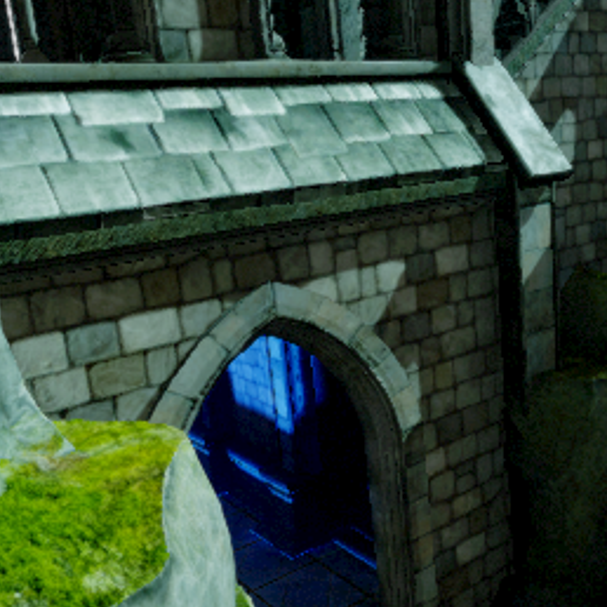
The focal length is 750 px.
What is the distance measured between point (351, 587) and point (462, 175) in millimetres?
6671

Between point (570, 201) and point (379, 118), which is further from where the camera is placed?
point (570, 201)

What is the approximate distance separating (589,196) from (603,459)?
524cm

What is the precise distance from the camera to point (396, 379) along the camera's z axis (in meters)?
8.14

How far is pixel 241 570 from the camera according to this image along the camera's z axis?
485 inches

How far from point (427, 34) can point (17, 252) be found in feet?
18.1

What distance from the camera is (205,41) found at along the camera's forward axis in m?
7.38

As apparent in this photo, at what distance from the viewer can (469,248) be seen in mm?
8641

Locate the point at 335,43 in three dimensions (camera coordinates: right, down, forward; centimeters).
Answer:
(37, -286, 827)

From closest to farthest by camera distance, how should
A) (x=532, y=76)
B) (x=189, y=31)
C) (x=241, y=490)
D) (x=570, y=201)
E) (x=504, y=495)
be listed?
(x=189, y=31)
(x=504, y=495)
(x=532, y=76)
(x=570, y=201)
(x=241, y=490)

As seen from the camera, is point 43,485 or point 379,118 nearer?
point 43,485

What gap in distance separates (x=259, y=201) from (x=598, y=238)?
25.0ft

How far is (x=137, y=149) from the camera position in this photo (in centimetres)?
652

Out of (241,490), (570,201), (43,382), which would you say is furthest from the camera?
(241,490)

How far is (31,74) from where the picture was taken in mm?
6357

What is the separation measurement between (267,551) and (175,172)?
8.21m

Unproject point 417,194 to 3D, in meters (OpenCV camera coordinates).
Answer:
(1.23, -1.16, 7.86)

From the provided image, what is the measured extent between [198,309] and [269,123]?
6.40ft

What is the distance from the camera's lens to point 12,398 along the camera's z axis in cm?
303

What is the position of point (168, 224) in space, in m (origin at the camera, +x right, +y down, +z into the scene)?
(-1.10, -0.66, 6.40)

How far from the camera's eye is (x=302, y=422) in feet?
41.1

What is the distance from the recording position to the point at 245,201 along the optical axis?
22.1ft

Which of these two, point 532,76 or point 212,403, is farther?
point 212,403
